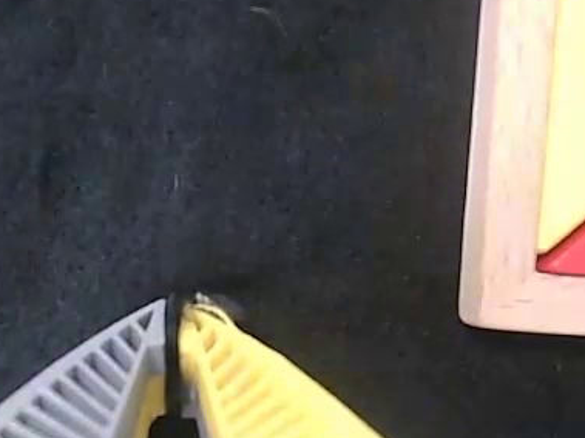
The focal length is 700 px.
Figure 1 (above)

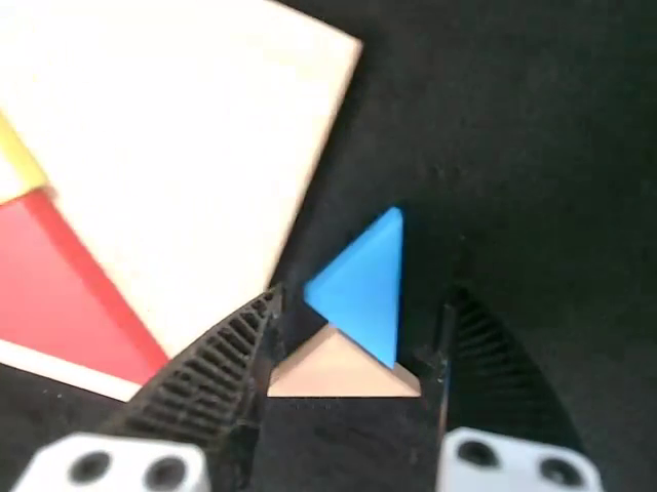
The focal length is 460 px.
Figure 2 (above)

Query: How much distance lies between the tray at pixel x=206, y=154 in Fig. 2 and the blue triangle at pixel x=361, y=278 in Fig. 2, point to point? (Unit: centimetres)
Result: approx. 5.0 cm
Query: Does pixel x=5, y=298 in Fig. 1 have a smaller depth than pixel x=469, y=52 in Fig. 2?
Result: no
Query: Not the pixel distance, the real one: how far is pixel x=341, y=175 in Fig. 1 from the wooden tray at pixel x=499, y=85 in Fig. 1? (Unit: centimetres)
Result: approx. 3.5 cm
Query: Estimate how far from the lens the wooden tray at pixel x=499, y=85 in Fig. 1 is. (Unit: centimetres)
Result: approx. 14.4 cm
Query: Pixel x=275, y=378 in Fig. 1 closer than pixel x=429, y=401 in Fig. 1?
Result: yes
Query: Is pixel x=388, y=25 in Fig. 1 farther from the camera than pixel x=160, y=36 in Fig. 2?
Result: yes
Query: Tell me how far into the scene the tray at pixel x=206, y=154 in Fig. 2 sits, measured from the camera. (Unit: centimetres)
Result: approx. 11.3 cm
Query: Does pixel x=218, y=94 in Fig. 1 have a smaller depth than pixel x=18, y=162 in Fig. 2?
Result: no
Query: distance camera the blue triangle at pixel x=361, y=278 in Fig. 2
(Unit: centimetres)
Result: approx. 12.1 cm
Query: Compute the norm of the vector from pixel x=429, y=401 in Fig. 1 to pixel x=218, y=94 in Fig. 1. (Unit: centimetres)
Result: approx. 7.7 cm
